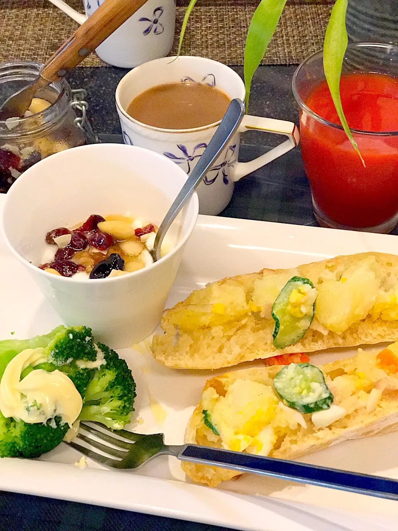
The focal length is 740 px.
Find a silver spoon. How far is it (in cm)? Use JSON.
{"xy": [202, 168], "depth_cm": 36.2}
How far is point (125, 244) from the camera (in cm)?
38.8
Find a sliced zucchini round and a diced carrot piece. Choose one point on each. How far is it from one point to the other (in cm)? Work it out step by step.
Sliced zucchini round: at (293, 311), depth ≈ 35.9 cm
Diced carrot piece: at (287, 359), depth ≈ 37.1 cm
Offset in the image plane ≈ 2.5 cm
Depth offset = 37.1 - 35.9 = 1.2 cm
Distance = √(offset in the image plane² + depth offset²) = √(2.5² + 1.2²) = 2.8 cm
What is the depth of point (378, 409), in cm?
34.0
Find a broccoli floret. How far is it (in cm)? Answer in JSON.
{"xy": [109, 393], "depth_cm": 34.5}
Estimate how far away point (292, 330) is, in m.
0.361
